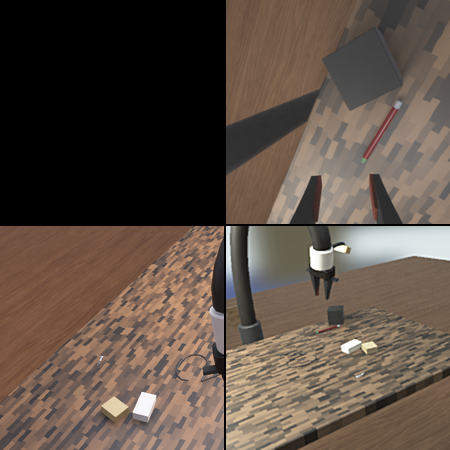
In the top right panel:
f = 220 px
how far is the hand from the block at pixel <363, 69> at the finger tips
(a) 6cm
(b) 10cm
(c) 2cm
(d) 4cm
Answer: b
how much left or right till im lined up with the pen
(a) 5cm to the right
(b) 5cm to the left
Answer: a
What forward advance puts the fingertips level with the pen?
(a) 11cm
(b) 4cm
(c) 3cm
(d) 7cm
Answer: a
